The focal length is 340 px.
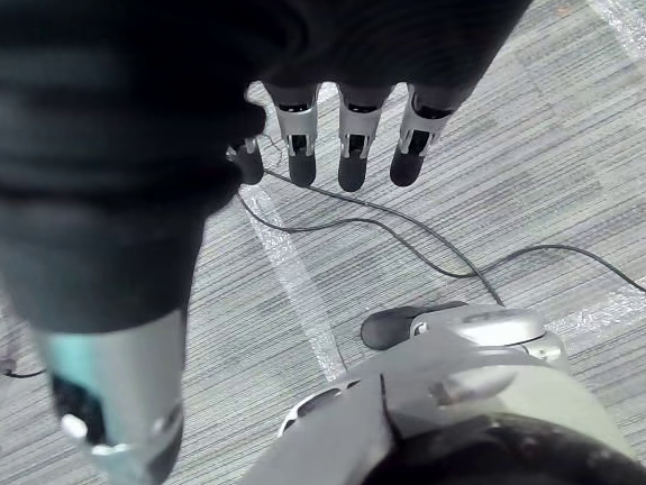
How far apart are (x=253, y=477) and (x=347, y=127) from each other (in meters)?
0.162

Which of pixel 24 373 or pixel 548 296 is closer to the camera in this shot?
pixel 548 296

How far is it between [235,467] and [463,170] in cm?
68.6

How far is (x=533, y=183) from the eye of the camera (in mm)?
591

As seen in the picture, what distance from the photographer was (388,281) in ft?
1.998

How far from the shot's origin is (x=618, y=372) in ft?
1.795

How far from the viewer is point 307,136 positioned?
15.3cm

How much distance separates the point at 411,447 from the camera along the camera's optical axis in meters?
0.120

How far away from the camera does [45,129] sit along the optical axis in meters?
0.043

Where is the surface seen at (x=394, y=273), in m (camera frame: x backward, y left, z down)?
(-0.608, -0.127, 0.055)

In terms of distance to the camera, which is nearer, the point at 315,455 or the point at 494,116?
the point at 315,455

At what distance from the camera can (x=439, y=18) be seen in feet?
0.242

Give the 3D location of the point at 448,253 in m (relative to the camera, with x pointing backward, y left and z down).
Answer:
(-0.600, -0.218, 0.019)

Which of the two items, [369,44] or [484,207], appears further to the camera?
[484,207]

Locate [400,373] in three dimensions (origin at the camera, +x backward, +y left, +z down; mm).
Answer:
(-184, -42, 71)

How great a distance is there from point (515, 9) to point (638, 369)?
697mm

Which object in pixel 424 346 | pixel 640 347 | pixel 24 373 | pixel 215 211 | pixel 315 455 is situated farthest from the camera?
pixel 24 373

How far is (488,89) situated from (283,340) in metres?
0.579

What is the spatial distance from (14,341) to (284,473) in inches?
35.29

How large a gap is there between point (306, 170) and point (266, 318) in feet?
1.645

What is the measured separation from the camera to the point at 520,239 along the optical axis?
1.927 feet

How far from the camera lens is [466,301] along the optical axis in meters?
0.589

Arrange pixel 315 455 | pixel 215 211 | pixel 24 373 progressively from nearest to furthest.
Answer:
1. pixel 215 211
2. pixel 315 455
3. pixel 24 373
